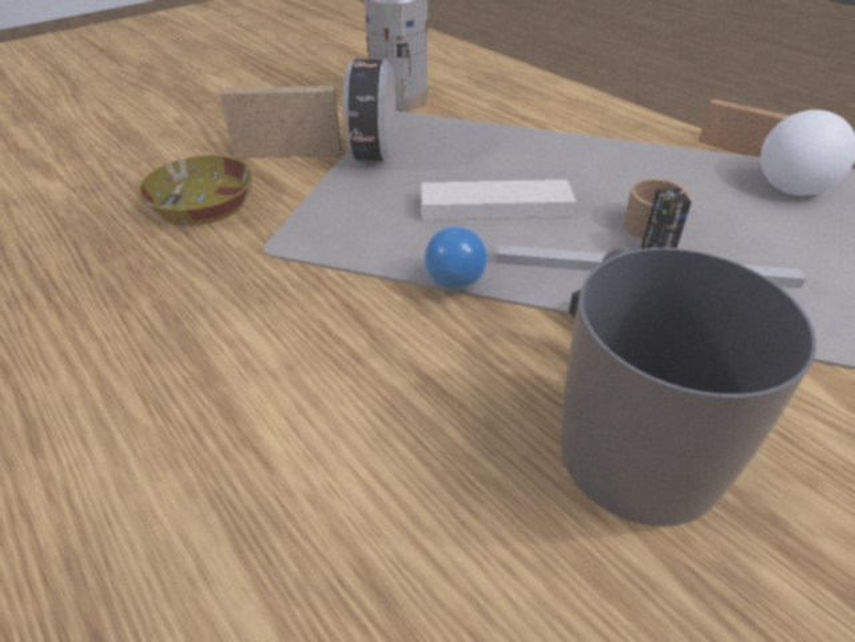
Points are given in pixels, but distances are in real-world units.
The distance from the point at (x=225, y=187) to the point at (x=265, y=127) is 3 in.
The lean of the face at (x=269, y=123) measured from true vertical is 0°.
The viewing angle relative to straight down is 48°.
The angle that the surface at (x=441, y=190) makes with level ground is 0°.
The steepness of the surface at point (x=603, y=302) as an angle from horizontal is 89°.
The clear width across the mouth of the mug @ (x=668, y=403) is 4 in.
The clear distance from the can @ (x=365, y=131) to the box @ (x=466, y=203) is 2 in.
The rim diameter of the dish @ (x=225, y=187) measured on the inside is 3 in.
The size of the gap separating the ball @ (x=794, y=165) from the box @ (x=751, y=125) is 1 in.
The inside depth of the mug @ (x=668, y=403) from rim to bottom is 4 in.
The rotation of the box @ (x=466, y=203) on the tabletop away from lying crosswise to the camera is 2°.
